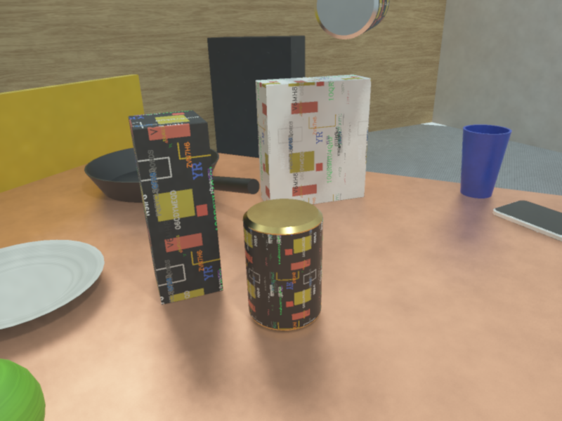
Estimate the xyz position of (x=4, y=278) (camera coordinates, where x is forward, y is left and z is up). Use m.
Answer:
(0.493, 0.324, -0.079)

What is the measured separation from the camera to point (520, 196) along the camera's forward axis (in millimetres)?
697

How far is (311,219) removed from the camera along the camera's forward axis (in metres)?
0.372

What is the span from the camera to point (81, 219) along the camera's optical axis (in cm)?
65.0

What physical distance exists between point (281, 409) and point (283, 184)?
0.387m

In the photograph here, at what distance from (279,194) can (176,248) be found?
0.263 m

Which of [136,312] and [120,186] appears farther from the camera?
[120,186]

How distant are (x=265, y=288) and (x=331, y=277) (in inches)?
4.96

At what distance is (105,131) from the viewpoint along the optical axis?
0.955 metres

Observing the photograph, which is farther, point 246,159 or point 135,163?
point 246,159

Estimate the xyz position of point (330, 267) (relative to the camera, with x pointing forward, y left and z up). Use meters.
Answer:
(0.505, -0.060, -0.069)

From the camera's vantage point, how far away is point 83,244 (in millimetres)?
534

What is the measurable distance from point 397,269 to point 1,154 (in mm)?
716

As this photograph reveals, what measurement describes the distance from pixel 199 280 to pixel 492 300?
1.011ft

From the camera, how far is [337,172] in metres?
0.676

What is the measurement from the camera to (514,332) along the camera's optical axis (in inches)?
15.47

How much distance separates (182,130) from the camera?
38.5 cm

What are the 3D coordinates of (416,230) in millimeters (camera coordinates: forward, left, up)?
(591, -191, -28)

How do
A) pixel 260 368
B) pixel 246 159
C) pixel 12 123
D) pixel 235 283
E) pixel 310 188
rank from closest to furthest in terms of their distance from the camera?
pixel 260 368 → pixel 235 283 → pixel 310 188 → pixel 12 123 → pixel 246 159

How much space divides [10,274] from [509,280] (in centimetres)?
57.8

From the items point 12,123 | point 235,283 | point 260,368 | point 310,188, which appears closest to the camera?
point 260,368

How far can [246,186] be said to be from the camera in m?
0.576
